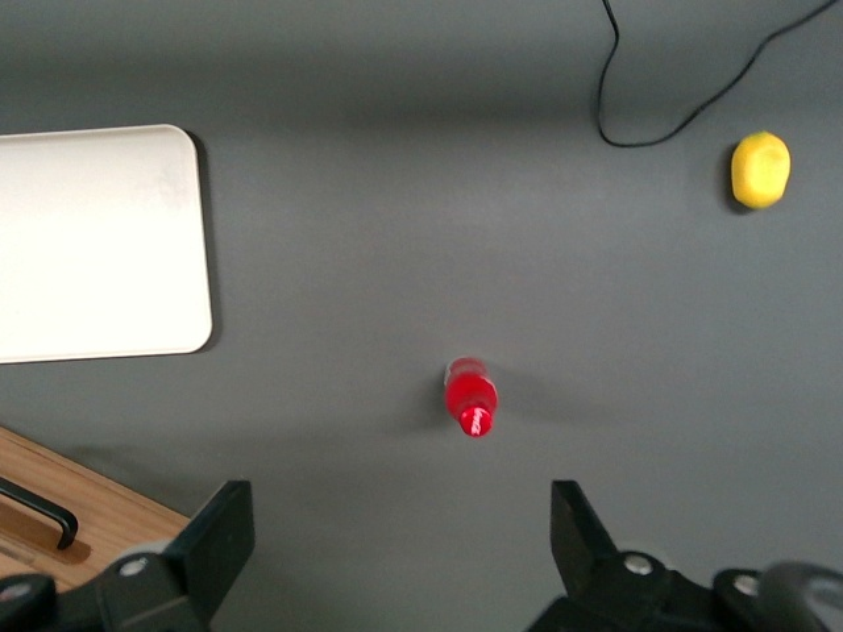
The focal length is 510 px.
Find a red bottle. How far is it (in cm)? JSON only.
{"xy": [470, 399], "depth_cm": 44.9}
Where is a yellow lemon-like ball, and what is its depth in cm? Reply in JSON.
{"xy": [760, 170], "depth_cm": 55.2}
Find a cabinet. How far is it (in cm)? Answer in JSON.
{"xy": [86, 526], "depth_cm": 53.9}
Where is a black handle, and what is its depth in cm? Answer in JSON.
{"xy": [41, 507], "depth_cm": 49.6}
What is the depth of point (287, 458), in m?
0.625
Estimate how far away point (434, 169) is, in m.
0.592
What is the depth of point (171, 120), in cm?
59.1
